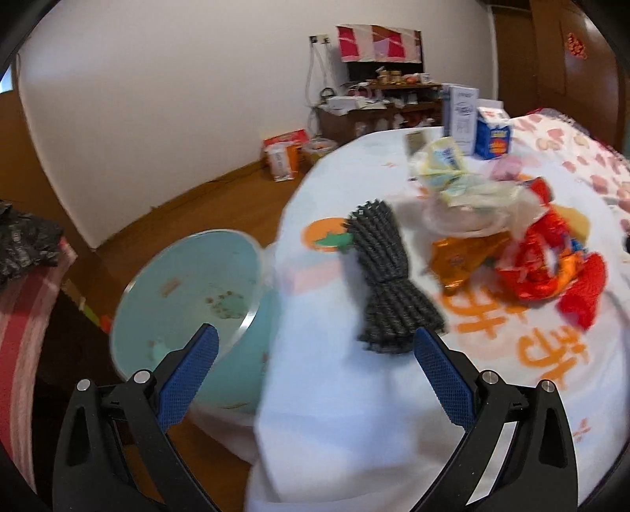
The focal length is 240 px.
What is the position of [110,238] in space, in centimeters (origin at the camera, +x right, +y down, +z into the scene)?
(-189.6, -18.8, 164.2)

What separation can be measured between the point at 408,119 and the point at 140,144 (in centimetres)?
225.9

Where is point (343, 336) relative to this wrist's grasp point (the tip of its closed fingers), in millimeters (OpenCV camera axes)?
(20, 20, 35)

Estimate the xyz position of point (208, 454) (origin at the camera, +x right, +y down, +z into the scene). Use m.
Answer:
(-0.340, 0.619, 0.524)

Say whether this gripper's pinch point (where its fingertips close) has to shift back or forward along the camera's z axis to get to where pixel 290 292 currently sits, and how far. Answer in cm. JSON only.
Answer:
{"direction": "forward", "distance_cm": 7.1}

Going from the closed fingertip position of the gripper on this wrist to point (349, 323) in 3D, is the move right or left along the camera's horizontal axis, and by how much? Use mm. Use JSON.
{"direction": "right", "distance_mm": 25}

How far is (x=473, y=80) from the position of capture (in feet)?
6.99

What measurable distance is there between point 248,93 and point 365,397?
203.7 cm

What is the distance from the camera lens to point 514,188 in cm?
13.1

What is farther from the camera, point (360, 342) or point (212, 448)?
point (212, 448)

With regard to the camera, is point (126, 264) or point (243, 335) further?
point (126, 264)

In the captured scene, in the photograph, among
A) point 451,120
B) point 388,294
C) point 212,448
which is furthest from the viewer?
point 212,448

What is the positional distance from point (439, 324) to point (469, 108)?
38.9 centimetres

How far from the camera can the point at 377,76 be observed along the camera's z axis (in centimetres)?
165.3

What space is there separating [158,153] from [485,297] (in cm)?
210.6

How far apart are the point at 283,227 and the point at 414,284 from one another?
0.17 meters

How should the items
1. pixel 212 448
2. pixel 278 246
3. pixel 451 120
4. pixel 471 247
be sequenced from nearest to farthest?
pixel 471 247, pixel 278 246, pixel 451 120, pixel 212 448

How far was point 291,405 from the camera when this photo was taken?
0.15 m

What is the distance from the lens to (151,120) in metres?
1.30

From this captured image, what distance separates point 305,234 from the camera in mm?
247

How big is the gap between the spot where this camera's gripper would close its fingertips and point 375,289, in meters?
0.05

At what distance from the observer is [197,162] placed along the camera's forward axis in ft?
5.60

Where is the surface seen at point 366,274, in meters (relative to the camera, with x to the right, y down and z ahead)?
(0.037, 0.011, 0.171)

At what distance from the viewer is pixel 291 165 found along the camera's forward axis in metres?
1.66

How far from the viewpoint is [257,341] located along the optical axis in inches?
8.33

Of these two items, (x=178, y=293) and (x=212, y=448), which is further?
(x=212, y=448)

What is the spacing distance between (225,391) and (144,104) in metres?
2.00
